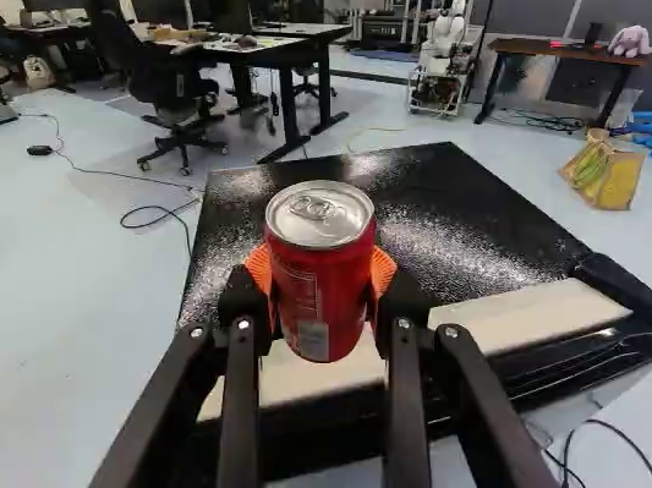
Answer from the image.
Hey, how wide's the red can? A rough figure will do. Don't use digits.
Fifty millimetres.

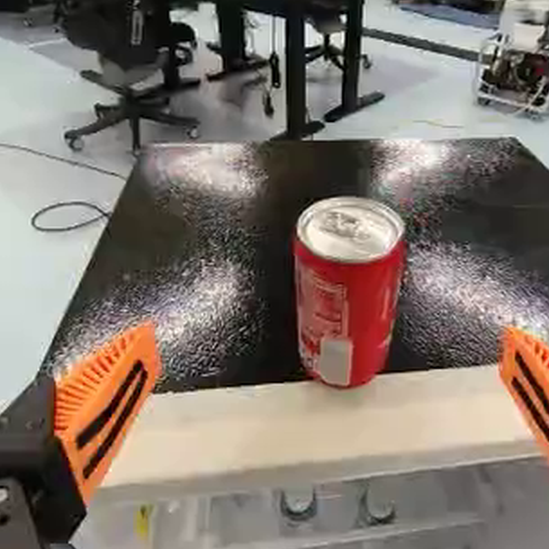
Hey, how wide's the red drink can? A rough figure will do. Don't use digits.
Fifty-four millimetres.

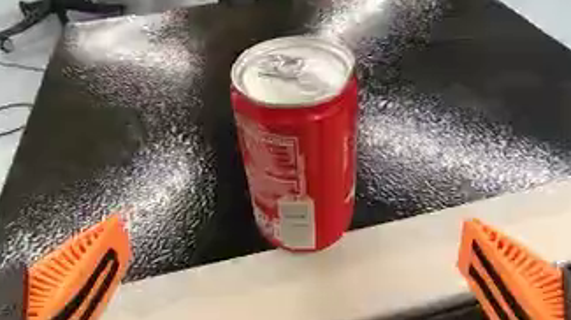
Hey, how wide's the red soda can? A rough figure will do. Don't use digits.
Fifty-three millimetres.

